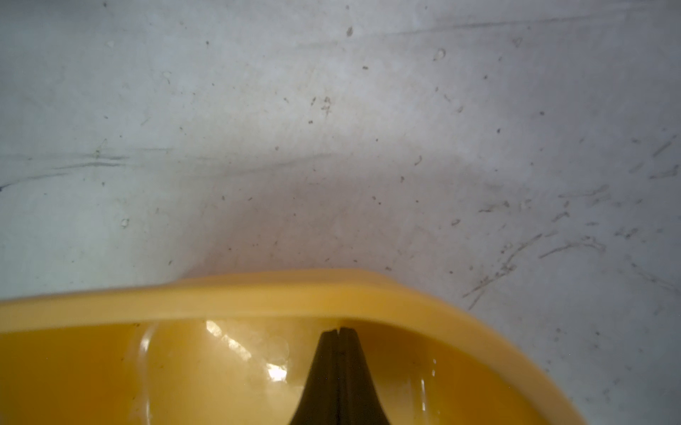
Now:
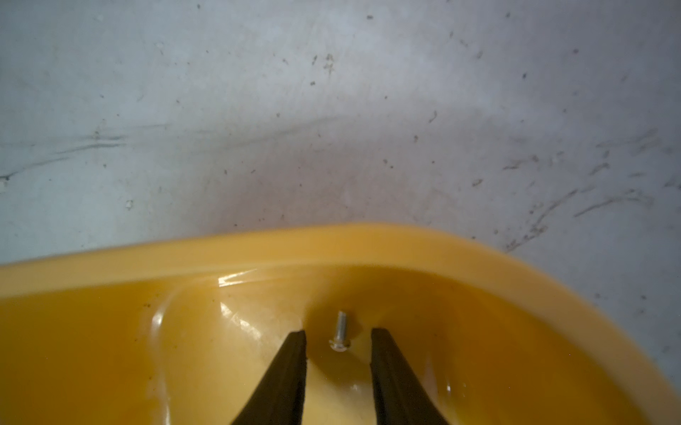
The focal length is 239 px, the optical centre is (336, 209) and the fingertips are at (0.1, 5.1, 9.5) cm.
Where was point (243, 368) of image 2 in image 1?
[229, 390]
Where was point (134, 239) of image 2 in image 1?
[126, 260]
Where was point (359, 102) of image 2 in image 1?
[352, 143]
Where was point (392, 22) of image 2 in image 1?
[384, 73]
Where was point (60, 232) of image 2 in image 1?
[51, 246]
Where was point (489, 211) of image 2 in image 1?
[466, 248]
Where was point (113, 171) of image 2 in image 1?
[111, 190]
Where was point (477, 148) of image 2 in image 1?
[456, 191]
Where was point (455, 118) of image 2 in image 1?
[438, 163]
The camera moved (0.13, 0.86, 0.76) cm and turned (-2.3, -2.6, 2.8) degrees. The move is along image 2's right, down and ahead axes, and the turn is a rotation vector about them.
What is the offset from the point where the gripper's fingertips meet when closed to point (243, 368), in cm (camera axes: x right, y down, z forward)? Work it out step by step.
Same point in image 1: (229, 390)
Lens distortion: small, but non-square pixels can throw off triangulation
Depth by eye ≈ 10.8 cm
Right of the camera ≈ -4.2 cm
Down from the camera ≈ 6.7 cm
Offset = (right, down, depth) − fingertips = (-4.2, 6.7, 10.8) − (0.1, 5.1, 9.5) = (-4.3, 1.6, 1.3) cm
Between the fingers? no
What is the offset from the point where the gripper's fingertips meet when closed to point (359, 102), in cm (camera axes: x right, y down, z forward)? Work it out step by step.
Same point in image 1: (352, 143)
Lens distortion: small, but non-square pixels can throw off triangulation
Depth by eye ≈ 10.0 cm
Right of the camera ≈ 1.0 cm
Down from the camera ≈ -4.1 cm
Offset = (right, down, depth) − fingertips = (1.0, -4.1, 10.0) − (0.1, 5.1, 9.5) = (0.9, -9.2, 0.5) cm
Between the fingers? no
